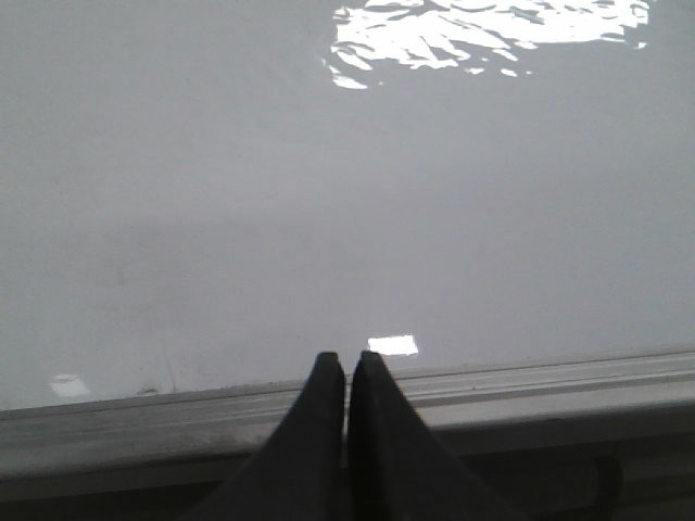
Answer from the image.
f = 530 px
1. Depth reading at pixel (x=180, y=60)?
7.3in
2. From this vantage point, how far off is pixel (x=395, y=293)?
7.1in
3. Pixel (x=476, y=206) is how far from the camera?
7.2in
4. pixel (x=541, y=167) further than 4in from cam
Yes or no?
Yes
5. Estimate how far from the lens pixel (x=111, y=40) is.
7.3in
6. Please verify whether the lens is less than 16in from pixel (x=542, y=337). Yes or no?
Yes
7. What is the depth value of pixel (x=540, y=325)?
7.0in
